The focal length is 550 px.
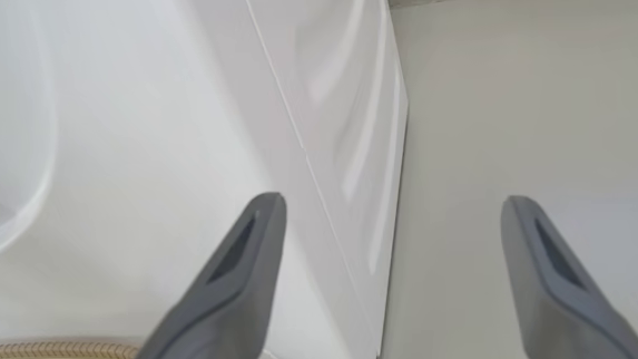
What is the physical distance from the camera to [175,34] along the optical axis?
0.704ft

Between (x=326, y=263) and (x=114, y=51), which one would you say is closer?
(x=114, y=51)

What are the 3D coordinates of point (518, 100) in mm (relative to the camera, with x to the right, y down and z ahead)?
(234, -90, 618)

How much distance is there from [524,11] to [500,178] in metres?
0.324

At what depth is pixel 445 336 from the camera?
0.449 m

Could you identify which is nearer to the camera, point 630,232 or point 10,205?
point 10,205

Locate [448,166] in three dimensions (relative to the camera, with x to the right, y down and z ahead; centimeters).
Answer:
(14.0, -1.3, 58.2)

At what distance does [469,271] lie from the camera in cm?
48.5

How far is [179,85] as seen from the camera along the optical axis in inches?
9.19

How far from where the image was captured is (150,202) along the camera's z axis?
0.968 ft

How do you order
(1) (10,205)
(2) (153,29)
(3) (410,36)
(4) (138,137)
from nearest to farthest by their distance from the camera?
1. (2) (153,29)
2. (4) (138,137)
3. (1) (10,205)
4. (3) (410,36)

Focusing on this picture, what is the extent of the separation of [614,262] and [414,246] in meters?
0.174

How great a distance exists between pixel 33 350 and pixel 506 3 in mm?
699

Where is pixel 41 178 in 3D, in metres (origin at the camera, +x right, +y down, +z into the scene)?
(-0.142, -0.001, 0.302)

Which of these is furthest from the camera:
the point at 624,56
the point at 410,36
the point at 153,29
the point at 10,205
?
the point at 410,36

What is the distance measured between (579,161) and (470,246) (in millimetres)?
148

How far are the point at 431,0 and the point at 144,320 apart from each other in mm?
636

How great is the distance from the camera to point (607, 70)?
23.85 inches

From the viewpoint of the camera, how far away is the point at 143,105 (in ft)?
0.806

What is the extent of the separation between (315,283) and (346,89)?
0.483 ft

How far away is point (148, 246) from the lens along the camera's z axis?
1.065 ft

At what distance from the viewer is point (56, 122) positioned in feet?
0.873

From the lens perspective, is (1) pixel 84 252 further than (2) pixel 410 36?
No
